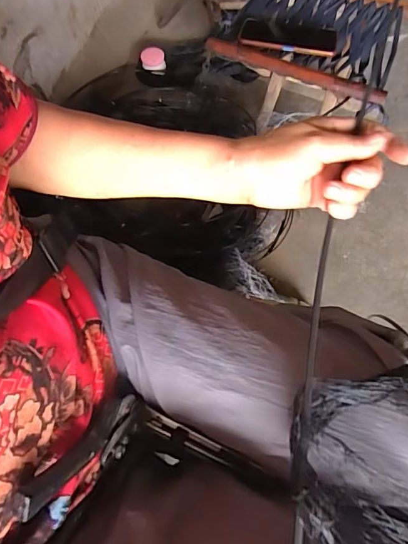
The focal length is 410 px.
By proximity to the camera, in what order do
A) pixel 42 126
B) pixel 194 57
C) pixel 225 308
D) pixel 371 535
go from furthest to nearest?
pixel 194 57 > pixel 225 308 > pixel 42 126 > pixel 371 535

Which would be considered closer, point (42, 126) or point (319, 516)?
point (319, 516)

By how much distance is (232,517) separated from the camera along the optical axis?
0.340m

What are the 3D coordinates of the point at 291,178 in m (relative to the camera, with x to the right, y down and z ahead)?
(0.069, -0.077, 0.314)

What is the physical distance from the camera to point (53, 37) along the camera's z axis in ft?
2.371

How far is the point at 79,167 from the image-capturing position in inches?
13.28

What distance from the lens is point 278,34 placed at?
659 mm

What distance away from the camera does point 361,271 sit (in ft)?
2.544

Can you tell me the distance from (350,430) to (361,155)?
0.199 m

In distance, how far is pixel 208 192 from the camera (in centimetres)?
34.4

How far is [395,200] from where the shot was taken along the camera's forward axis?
0.821 m

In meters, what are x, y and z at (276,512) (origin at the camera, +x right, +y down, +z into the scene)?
(0.049, 0.158, 0.340)

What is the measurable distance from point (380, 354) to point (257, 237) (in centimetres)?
42.3

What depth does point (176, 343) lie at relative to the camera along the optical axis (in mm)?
371

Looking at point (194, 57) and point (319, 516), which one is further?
point (194, 57)

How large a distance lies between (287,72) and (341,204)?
390 millimetres

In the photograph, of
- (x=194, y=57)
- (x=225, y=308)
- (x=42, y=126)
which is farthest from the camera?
(x=194, y=57)

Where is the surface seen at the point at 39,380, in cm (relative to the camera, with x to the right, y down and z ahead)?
(-10.9, 6.5, 29.0)

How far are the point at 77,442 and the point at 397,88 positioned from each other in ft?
3.236

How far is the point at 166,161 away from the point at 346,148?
5.74 inches

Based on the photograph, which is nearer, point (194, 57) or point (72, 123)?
point (72, 123)

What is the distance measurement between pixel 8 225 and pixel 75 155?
0.124 metres

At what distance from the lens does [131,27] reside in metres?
0.983
